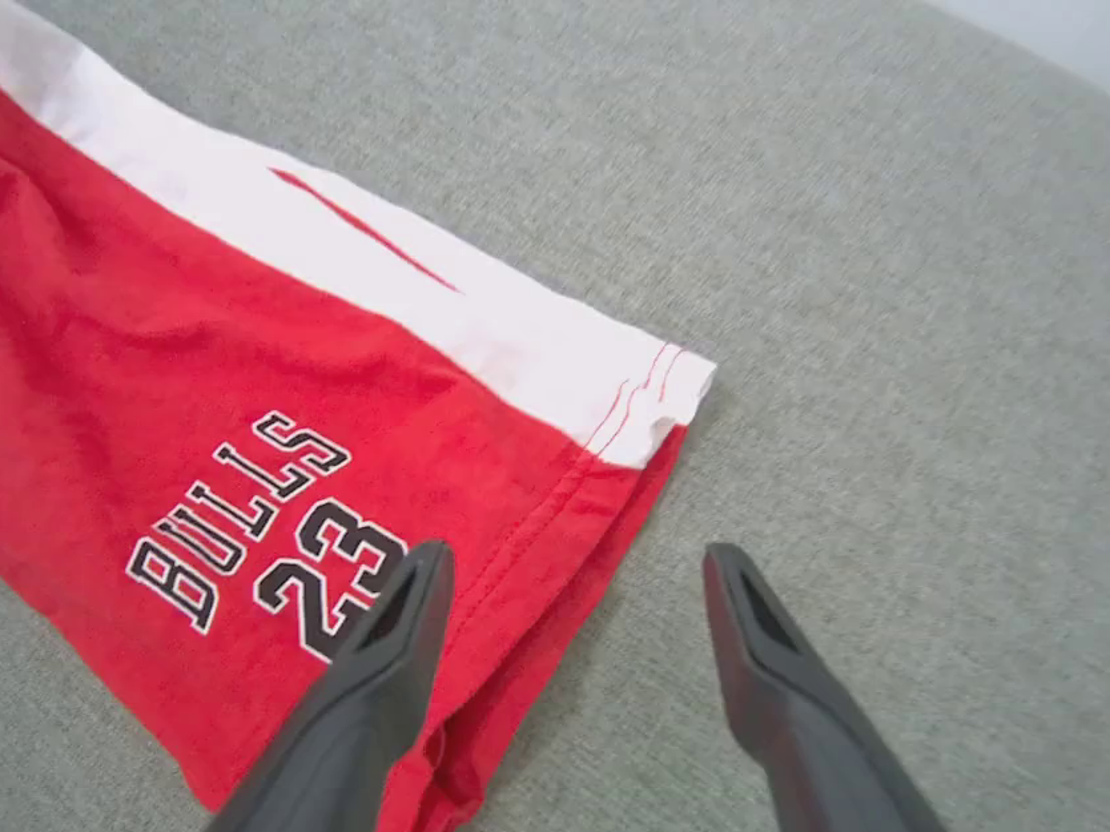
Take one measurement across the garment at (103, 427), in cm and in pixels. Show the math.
Actual size ≈ 15.7 cm
Edge pixels: (18, 593), (251, 141)
Size in the image = sqrt((251 - 18)^2 + (593 - 141)^2) = 509 px
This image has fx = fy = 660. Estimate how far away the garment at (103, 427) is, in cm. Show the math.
Depth = focal length * actual size / size in the image = 660 * 15.7 / 509 = 20.4 cm
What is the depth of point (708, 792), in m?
0.163
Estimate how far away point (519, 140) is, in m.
0.227
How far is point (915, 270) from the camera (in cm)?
21.7
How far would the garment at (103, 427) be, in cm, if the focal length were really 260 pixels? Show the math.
Depth = focal length * actual size / size in the image = 260 * 15.7 / 509 = 8.0 cm
